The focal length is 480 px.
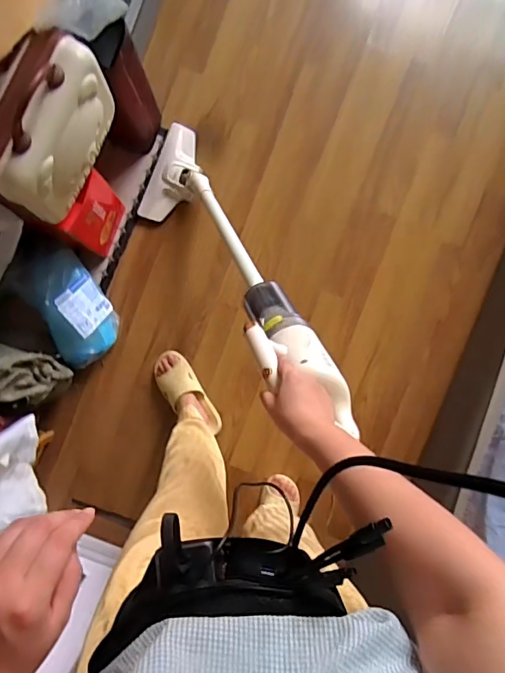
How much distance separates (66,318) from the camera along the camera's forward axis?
1183 mm

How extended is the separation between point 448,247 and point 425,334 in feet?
0.79

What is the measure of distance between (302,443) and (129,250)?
3.192 ft

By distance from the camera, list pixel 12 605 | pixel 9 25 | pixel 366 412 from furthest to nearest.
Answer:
pixel 366 412 → pixel 9 25 → pixel 12 605

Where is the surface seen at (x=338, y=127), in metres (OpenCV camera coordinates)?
(0.232, -0.565, 1.350)

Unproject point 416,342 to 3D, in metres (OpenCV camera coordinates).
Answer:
(0.446, 0.017, 1.336)

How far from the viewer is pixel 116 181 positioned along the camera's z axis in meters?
1.30

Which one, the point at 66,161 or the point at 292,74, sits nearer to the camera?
the point at 66,161

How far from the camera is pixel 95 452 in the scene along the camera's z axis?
1.32m

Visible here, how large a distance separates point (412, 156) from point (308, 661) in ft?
4.31

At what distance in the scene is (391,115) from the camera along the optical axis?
1.36m

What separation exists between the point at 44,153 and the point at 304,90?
78.9cm

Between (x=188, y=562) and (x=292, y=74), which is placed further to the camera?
(x=292, y=74)

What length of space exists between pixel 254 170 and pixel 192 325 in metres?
0.45

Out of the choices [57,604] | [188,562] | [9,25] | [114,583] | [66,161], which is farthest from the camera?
[66,161]

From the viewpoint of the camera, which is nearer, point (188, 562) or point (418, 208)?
point (188, 562)

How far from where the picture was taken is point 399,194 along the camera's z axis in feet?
4.46

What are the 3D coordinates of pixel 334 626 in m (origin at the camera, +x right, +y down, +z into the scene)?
(0.060, 0.214, 0.349)

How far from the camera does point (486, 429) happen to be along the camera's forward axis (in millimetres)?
1063

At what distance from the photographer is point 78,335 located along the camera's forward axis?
3.965 feet

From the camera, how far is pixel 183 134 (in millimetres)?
1332

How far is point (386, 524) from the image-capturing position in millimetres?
341

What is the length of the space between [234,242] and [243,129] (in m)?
0.49
